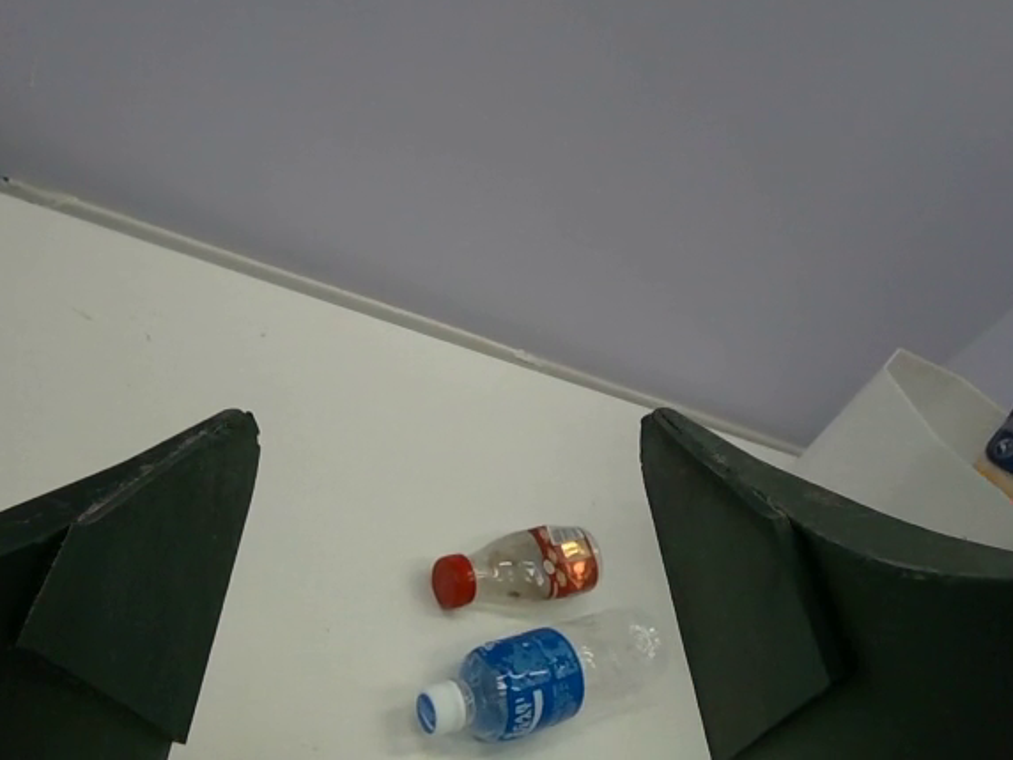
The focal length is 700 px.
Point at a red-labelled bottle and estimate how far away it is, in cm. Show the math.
Position in the image: (544, 564)
Edges: (512, 534), (518, 599)
Size in pixels = √((518 - 512)² + (599 - 534)²) = 65 px
Real size ≈ 5.1 cm
Depth = focal length · real size / size in pixels = 700 · 5.1 / 65 = 54.9 cm
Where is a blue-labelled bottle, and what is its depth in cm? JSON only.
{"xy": [519, 684], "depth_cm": 45.6}
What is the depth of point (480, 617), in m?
0.553
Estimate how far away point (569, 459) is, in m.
0.760
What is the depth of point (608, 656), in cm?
57.7
